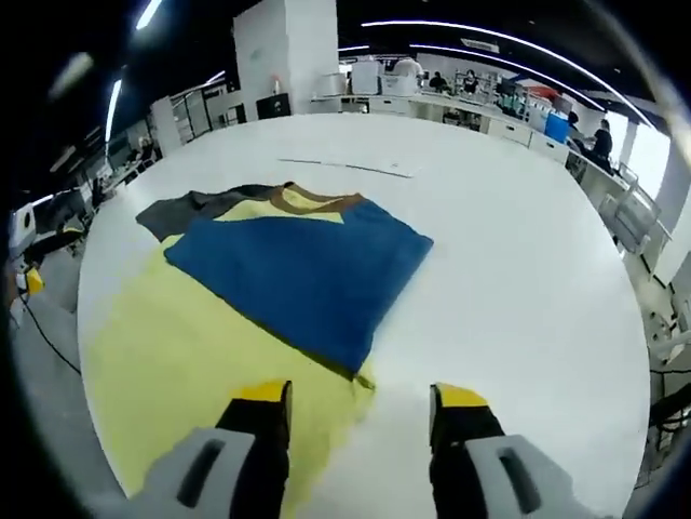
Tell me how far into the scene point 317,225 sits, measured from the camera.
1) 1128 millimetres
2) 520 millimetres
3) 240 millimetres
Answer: 3
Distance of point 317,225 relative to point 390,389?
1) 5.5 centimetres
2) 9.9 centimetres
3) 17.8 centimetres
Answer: 3
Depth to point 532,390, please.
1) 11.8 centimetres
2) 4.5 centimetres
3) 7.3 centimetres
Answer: 1
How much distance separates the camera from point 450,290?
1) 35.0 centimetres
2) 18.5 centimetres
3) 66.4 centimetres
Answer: 2
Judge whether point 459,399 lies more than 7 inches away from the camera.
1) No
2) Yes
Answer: 1
